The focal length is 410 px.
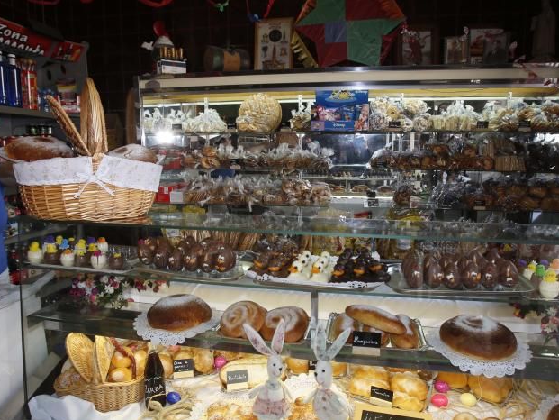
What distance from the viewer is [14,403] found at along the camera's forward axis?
199cm

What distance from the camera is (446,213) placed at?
4.06m

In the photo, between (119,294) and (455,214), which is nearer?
(119,294)

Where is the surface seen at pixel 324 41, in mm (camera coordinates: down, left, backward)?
(-1957, -525, -4759)

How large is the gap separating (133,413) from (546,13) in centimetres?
497

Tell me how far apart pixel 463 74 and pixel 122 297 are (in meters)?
3.41

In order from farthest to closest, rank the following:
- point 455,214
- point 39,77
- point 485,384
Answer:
point 39,77 → point 455,214 → point 485,384

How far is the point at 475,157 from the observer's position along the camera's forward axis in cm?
389

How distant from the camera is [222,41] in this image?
5251mm

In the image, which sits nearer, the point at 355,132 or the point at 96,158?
the point at 96,158

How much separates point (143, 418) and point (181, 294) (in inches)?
23.5

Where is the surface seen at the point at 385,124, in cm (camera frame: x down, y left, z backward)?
(-83, -104, -400)

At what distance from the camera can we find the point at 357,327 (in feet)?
5.81

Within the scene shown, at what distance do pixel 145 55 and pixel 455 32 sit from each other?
3.93m

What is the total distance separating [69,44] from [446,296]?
5481mm

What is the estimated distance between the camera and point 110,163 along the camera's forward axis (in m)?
1.65

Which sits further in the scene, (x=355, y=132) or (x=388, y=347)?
(x=355, y=132)

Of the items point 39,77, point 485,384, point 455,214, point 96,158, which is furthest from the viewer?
point 39,77

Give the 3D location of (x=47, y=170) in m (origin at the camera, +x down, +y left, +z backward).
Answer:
(-0.15, 0.90, -1.60)

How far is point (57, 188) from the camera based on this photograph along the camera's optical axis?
1.63m

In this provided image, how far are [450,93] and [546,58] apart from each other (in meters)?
1.06

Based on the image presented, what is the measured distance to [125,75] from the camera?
5.67 meters

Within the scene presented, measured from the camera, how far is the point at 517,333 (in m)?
1.81
